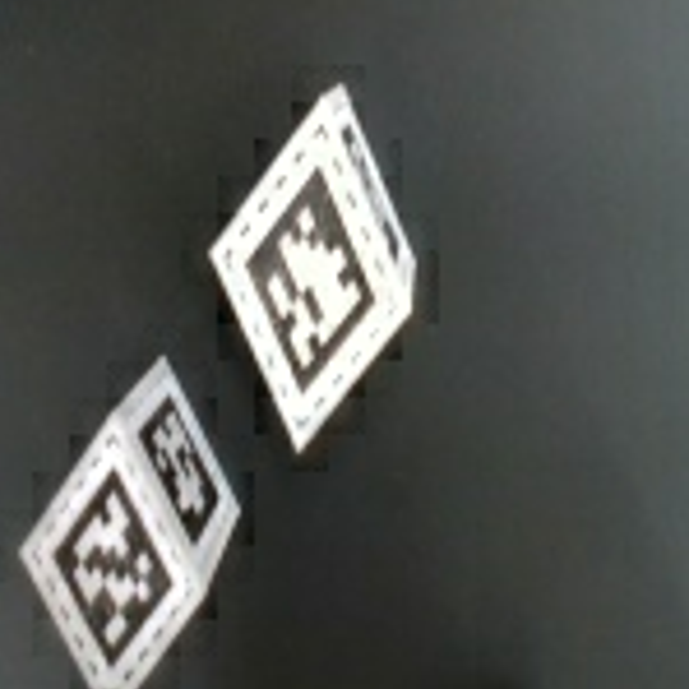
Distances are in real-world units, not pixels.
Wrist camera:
The direct distance between point x=534, y=584 and point x=321, y=386 works out to 0.069 meters.
Measured from the camera, point x=663, y=141 is 0.168 meters away.
The camera is separated from point x=478, y=649 by 0.189 meters.
The Euclidean distance from point x=85, y=71 to point x=663, y=141 measures 0.138 meters.
The camera sees point x=261, y=626 at a depth of 0.196 meters.
